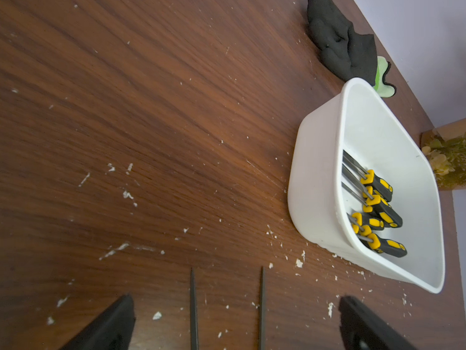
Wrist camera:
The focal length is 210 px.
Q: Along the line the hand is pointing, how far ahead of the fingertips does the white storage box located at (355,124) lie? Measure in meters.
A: Roughly 0.20 meters ahead of the tips.
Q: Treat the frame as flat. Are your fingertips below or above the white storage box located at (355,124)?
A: In the frame, the fingertips are below the white storage box located at (355,124).
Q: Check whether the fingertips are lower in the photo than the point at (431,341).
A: No.
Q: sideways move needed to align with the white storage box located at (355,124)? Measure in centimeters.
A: For the white storage box located at (355,124): 15 centimeters right.
